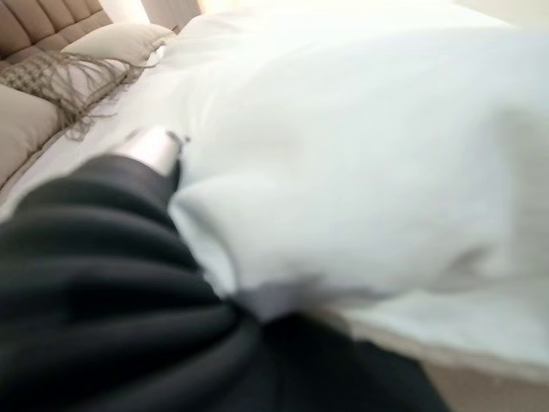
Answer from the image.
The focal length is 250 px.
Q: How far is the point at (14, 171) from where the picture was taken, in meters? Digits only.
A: 0.614
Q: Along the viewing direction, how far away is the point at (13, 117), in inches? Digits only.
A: 26.4
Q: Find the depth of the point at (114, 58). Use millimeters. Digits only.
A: 986
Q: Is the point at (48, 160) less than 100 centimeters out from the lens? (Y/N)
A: Y
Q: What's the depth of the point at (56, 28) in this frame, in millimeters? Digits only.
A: 1141
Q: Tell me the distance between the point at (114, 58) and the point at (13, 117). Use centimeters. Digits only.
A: 47.3
